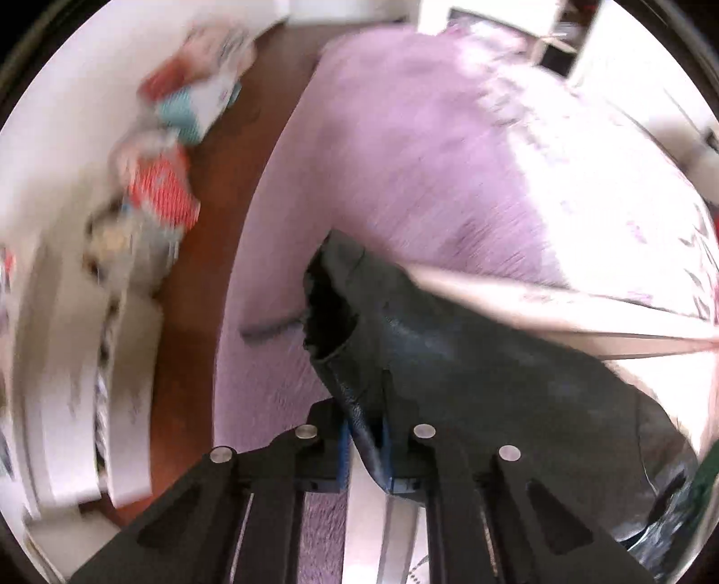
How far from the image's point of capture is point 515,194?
0.231 m

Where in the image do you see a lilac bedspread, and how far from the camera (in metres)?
(405, 147), 0.242 metres

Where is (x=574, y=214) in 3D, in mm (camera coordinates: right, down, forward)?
(238, -90, 232)

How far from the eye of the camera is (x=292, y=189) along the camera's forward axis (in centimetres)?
22.1

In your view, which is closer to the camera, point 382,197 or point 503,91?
point 382,197

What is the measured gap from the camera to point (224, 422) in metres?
0.160

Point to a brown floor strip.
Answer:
(210,215)

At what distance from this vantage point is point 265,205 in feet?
0.722

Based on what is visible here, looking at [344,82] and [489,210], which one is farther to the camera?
[344,82]

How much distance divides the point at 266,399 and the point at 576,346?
244mm

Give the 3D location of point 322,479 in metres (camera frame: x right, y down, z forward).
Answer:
(-0.010, 0.051, 0.062)

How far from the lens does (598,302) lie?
193 mm

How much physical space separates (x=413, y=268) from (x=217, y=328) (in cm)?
15.2

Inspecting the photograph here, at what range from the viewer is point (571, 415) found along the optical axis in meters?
0.140

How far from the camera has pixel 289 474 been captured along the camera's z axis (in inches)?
2.34

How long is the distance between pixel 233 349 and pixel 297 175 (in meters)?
0.155

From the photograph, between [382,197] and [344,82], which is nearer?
[382,197]

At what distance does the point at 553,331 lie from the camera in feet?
0.596
